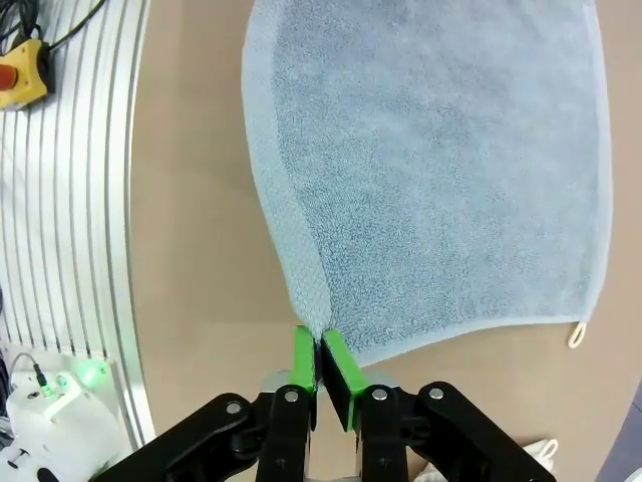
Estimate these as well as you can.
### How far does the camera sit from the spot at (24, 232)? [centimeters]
Close to 39.7 centimeters.

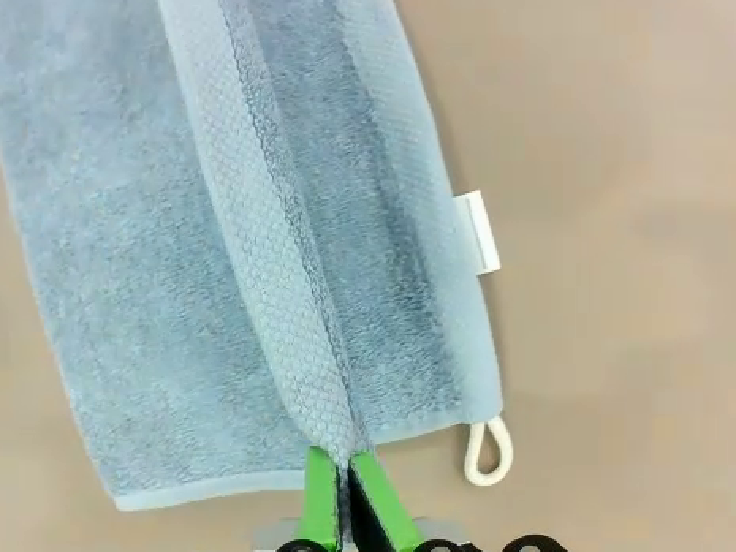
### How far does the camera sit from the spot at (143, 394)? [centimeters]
Close to 22.5 centimeters.

